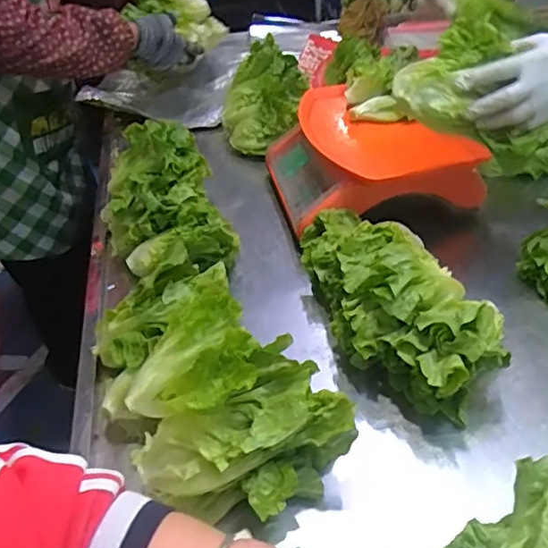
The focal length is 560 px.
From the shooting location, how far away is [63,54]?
0.974 m

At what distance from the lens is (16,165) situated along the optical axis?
1175 millimetres

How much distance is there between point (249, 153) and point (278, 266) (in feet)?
1.038

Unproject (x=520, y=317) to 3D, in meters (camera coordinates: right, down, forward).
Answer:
(0.318, 0.056, 0.711)

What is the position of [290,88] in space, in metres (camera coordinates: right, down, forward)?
(0.031, -0.338, 1.018)

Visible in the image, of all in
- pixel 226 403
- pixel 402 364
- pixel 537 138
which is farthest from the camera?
pixel 537 138

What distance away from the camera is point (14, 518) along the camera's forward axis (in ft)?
1.013

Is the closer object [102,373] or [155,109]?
[102,373]

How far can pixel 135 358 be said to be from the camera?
0.599 metres

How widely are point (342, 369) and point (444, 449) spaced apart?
0.143m

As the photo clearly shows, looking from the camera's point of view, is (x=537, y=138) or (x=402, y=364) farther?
(x=537, y=138)

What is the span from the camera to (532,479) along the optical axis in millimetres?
349

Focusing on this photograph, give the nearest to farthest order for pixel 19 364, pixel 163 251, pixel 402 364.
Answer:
pixel 402 364
pixel 163 251
pixel 19 364

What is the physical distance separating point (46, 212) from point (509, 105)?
3.288 feet

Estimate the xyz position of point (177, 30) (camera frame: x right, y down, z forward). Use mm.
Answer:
(-192, -486, 1123)

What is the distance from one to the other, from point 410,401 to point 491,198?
517mm

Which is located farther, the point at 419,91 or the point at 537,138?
the point at 537,138

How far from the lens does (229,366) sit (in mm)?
521

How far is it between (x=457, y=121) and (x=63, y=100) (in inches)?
34.09

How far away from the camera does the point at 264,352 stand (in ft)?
1.693

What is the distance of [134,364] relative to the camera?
0.597 m

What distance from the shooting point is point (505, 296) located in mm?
742

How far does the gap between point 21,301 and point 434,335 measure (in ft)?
5.154
